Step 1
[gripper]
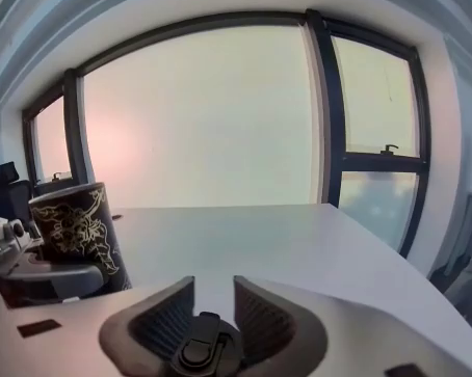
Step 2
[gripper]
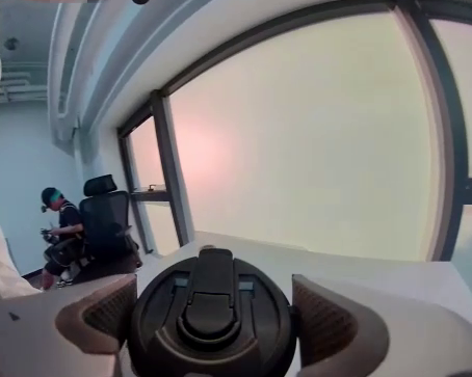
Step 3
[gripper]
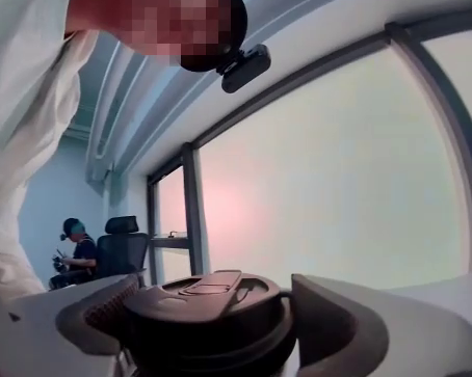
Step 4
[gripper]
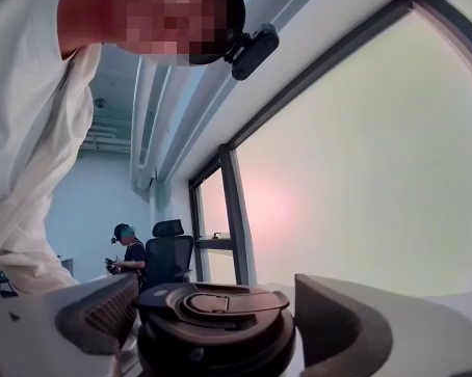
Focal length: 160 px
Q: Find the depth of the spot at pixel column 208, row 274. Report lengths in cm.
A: Its depth is about 176.8 centimeters.
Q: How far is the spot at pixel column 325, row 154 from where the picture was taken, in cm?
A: Close to 81.8 centimeters.
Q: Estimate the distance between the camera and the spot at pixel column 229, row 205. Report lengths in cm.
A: About 136.0 centimeters.
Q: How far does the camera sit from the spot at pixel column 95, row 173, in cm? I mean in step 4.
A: I'd estimate 223.9 centimeters.
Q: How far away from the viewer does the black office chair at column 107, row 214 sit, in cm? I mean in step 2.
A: The camera is 113.5 centimeters from the black office chair at column 107, row 214.
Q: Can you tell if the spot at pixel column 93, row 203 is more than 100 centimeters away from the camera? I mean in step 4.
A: yep
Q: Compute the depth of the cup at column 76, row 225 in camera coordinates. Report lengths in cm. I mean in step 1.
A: Roughly 9.2 centimeters from the viewpoint.
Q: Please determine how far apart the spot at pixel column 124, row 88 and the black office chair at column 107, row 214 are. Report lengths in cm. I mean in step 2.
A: roughly 110.1 centimeters
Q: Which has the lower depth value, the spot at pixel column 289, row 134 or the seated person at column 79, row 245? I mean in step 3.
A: Should be the spot at pixel column 289, row 134.
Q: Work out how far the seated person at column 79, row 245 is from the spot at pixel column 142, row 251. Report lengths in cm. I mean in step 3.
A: About 81.3 centimeters apart.
